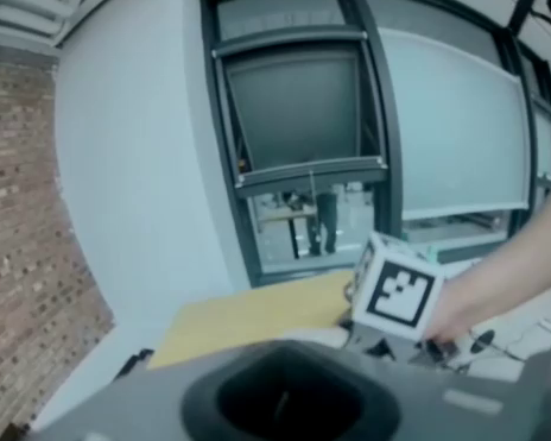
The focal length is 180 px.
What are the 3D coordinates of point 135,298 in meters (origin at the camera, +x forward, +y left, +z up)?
(0.927, 0.916, -0.470)

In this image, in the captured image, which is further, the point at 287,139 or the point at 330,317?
the point at 287,139

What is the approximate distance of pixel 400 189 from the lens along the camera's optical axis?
88.6 cm

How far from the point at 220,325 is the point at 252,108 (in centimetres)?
120.1

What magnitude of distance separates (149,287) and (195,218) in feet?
1.847

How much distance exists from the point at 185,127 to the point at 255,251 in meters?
0.842

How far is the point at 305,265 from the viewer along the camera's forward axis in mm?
1300

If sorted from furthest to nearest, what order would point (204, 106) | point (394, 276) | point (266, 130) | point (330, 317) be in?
point (266, 130), point (204, 106), point (330, 317), point (394, 276)

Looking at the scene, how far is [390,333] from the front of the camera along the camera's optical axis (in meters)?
0.119

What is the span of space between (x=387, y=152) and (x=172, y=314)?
1557 millimetres

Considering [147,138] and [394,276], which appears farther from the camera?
[147,138]

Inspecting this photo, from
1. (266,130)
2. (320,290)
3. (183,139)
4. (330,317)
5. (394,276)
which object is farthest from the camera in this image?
(266,130)

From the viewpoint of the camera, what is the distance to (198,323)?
0.435m

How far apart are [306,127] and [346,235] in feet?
2.656

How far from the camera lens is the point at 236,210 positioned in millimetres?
996

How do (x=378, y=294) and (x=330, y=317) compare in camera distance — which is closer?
(x=378, y=294)

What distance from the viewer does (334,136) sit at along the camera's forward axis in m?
1.119

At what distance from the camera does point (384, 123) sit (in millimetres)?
846

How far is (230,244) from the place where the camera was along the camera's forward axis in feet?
2.996

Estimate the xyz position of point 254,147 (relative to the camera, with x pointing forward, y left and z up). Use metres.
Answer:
(1.206, 0.142, 0.496)

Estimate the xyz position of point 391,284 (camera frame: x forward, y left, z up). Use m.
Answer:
(0.124, -0.096, -0.050)

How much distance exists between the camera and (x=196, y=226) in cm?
77.4

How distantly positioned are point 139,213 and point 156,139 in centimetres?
36.0
